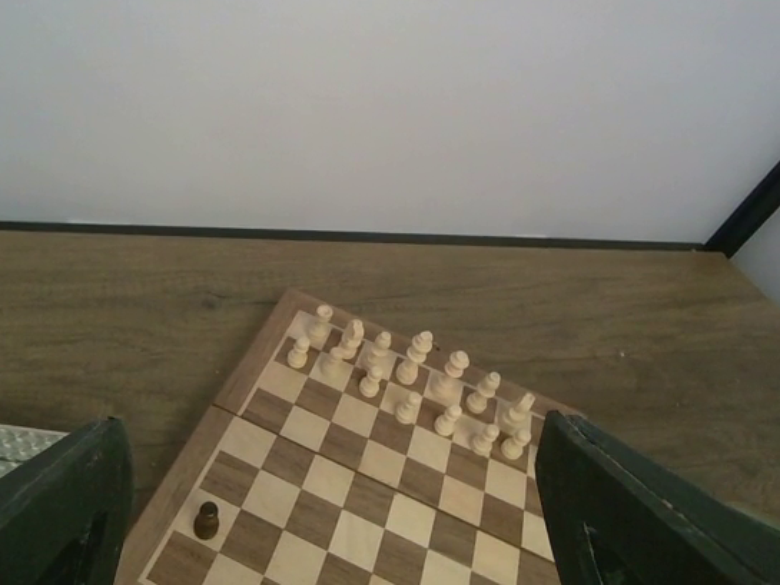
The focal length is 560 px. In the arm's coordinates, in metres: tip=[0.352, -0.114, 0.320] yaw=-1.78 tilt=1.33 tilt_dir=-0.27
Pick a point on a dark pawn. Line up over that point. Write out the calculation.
Dark pawn: pixel (206, 519)
Where the gripper would land: below the picture
Offset right in the picture ≈ -0.018 m
Offset up in the picture ≈ 0.103 m
Picture right, in the arm's axes = (cos(yaw), sin(yaw)) = (cos(-1.78), sin(-1.78)) = (-0.208, -0.978)
Picture up, in the arm's axes = (-sin(yaw), cos(yaw)) = (0.978, -0.208)
Move = offset right * picture right + offset up * picture up = -0.018 * (-0.208, -0.978) + 0.103 * (0.978, -0.208) = (0.104, -0.004) m
Goal = tip + move = (0.352, -0.114) + (0.104, -0.004) = (0.456, -0.118) m
Distance to move = sqrt(0.104^2 + (-0.004)^2) = 0.104 m
Lined up already (within 0.02 m)? 0.104 >= 0.02, so no
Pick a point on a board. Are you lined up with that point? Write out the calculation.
Board: pixel (331, 492)
Where the gripper would land: below the picture
Offset right in the picture ≈ 0.063 m
Offset up in the picture ≈ 0.138 m
Picture right, in the arm's axes = (cos(yaw), sin(yaw)) = (cos(-1.78), sin(-1.78)) = (-0.208, -0.978)
Picture up, in the arm's axes = (-sin(yaw), cos(yaw)) = (0.978, -0.208)
Move = offset right * picture right + offset up * picture up = 0.063 * (-0.208, -0.978) + 0.138 * (0.978, -0.208) = (0.122, -0.090) m
Goal = tip + move = (0.352, -0.114) + (0.122, -0.090) = (0.474, -0.204) m
Distance to move = sqrt(0.122^2 + (-0.090)^2) = 0.152 m
Lined up (within 0.02 m)? 0.152 >= 0.02, so no
